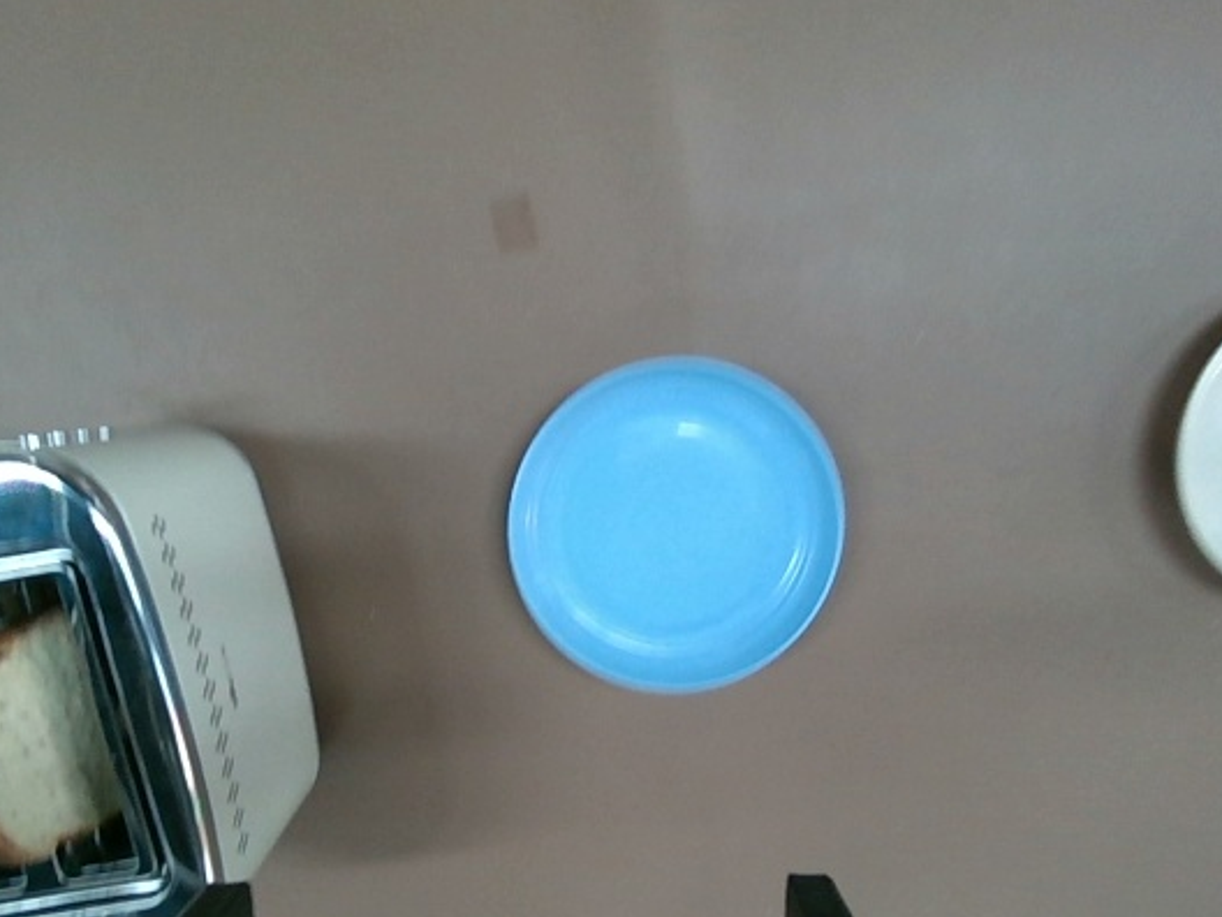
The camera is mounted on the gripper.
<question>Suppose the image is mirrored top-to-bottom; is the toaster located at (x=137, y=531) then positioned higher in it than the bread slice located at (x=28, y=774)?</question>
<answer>No</answer>
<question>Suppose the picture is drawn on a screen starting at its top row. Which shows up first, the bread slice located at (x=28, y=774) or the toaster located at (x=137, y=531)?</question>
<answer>The toaster</answer>
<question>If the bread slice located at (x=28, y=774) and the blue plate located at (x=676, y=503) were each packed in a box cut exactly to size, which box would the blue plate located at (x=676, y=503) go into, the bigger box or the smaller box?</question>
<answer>The bigger box</answer>
